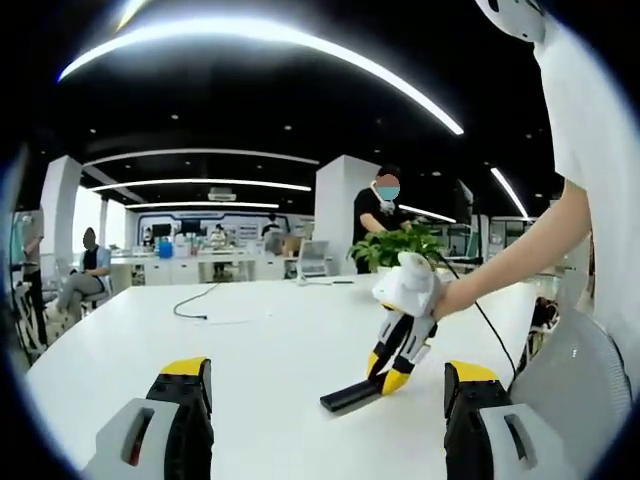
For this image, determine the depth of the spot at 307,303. It's 76 cm away.
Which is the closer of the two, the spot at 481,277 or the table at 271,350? The spot at 481,277 is closest.
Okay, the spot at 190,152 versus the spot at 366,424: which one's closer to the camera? The spot at 366,424 sits closer.
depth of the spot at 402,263 The depth is 25 cm.
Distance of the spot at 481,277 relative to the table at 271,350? 41 cm
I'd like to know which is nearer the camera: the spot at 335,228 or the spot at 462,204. The spot at 462,204.
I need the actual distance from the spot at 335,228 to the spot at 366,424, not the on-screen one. That's roughly 320 cm.
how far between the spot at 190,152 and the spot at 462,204 408 cm or so.
